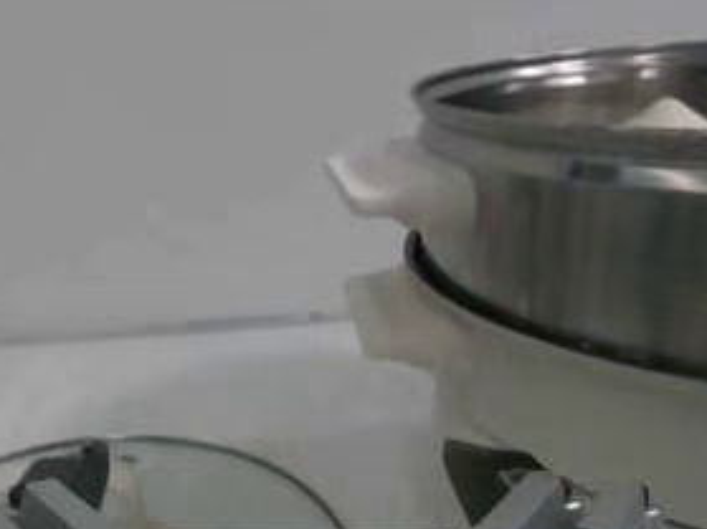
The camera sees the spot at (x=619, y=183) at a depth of 0.255 m.
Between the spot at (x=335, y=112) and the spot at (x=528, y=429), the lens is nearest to the spot at (x=528, y=429).
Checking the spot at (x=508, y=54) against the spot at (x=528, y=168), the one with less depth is the spot at (x=528, y=168).
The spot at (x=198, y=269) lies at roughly 0.678 m from the camera.
